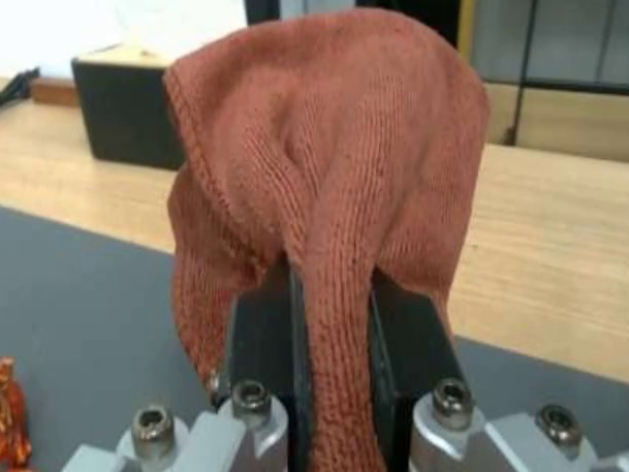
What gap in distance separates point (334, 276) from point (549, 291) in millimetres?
288

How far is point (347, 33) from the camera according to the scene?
0.587 feet

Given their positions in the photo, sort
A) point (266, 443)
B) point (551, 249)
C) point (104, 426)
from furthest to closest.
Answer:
point (551, 249)
point (104, 426)
point (266, 443)

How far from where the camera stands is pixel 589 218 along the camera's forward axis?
432 millimetres

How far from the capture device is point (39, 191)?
18.96 inches

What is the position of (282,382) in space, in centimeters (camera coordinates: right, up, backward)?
(-0.6, -2.0, -9.2)

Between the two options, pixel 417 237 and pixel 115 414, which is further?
pixel 115 414

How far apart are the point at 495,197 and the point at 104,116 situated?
387mm

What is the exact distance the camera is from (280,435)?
0.083 metres

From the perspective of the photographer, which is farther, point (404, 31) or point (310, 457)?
point (404, 31)

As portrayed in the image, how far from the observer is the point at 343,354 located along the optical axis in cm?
10.8

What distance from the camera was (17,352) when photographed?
309mm

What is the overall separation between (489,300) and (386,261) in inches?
9.33

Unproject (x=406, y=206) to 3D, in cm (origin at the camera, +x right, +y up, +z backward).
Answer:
(2.6, 0.6, -14.8)

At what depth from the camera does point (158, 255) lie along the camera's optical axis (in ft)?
1.269

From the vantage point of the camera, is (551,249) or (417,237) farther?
(551,249)

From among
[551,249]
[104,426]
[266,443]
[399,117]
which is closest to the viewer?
[266,443]

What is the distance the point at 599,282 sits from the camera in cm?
36.6

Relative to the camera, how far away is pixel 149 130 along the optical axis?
1.641 feet

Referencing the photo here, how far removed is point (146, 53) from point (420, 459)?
48.4 centimetres

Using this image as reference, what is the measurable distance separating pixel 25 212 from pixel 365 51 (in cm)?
40.3

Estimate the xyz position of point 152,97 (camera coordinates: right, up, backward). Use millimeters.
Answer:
(-158, 100, -483)
